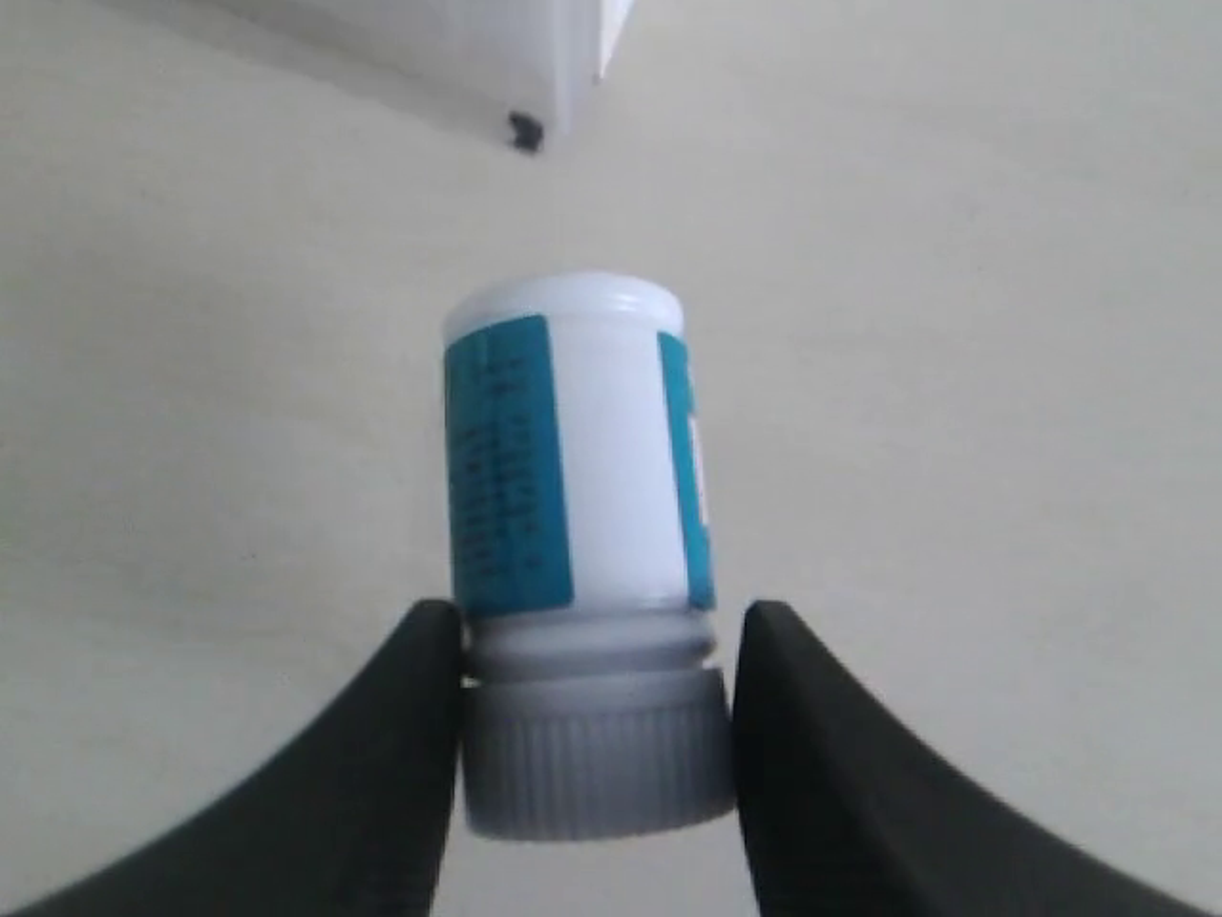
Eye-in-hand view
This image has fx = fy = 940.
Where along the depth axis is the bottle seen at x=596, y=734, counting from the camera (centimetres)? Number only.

10.0

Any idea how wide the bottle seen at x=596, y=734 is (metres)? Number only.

0.031

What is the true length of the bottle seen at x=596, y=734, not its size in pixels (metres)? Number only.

0.064

